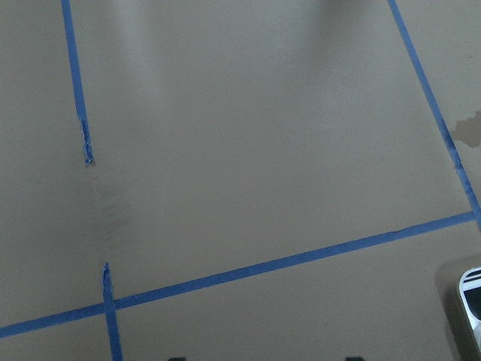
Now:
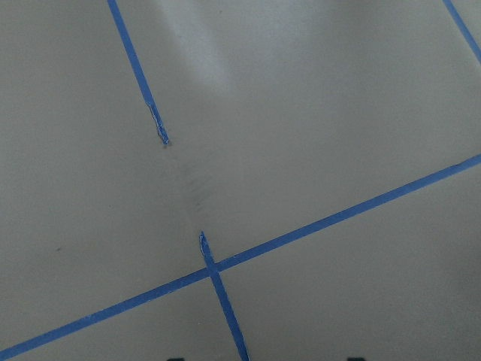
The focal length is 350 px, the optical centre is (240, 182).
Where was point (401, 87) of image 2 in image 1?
[350, 140]
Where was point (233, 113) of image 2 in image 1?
[166, 141]
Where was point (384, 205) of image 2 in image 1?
[308, 264]
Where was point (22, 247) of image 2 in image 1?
out of view
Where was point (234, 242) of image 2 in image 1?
[139, 280]
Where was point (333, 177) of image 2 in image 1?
[259, 225]
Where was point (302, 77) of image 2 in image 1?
[247, 114]
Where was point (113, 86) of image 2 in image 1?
[47, 94]
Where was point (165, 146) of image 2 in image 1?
[87, 165]
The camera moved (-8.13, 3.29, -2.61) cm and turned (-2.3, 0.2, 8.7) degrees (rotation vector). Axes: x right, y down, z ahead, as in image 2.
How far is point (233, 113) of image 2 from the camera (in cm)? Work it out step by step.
Match in image 1: (166, 141)
Lens distortion: small
Corrected for the turn = (166, 141) rotated by (2.3, -0.2, -8.7) degrees = (158, 139)
Disparity in x = 158 - 233 = -75 px
Pixels from centre = 158 - 240 = -82 px
Depth = (focal length * move right - pixels from centre * move ahead) / disparity = (350 * (-8.13) - (-82) * (-2.61)) / (-75) = (-2845.5 - 214.02) / (-75) = -3059.52 / (-75) = 40.8 cm
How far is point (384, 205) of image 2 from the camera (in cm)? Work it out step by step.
Match in image 1: (308, 264)
Lens distortion: small
Corrected for the turn = (308, 264) rotated by (2.3, -0.2, -8.7) degrees = (317, 238)
Disparity in x = 317 - 384 = -67 px
Pixels from centre = 317 - 240 = 77 px
Depth = (focal length * move right - pixels from centre * move ahead) / disparity = (350 * (-8.13) - 77 * (-2.61)) / (-67) = (-2845.5 - (-200.97)) / (-67) = -2644.53 / (-67) = 39.5 cm
